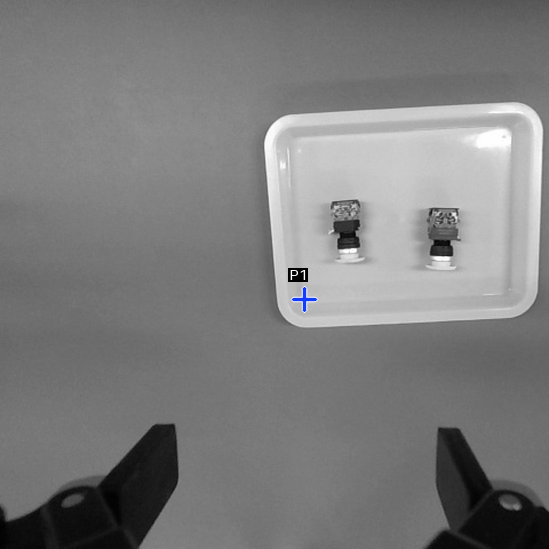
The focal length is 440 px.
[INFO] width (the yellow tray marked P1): 0.336 meters
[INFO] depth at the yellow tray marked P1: 0.598 meters
